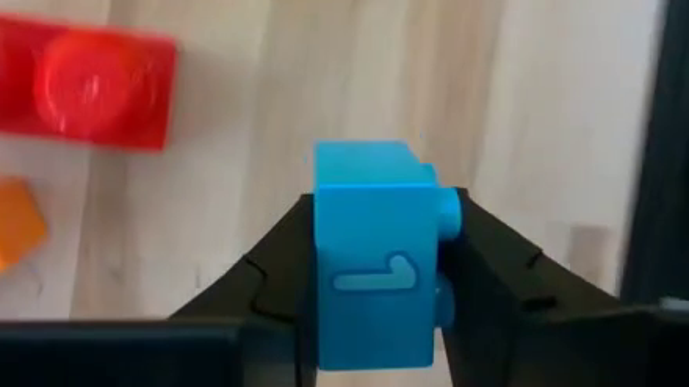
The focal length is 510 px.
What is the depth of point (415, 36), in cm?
16.7
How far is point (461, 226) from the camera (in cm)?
8.5
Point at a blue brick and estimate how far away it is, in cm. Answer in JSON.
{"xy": [378, 259], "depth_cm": 8.0}
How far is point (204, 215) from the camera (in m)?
0.158
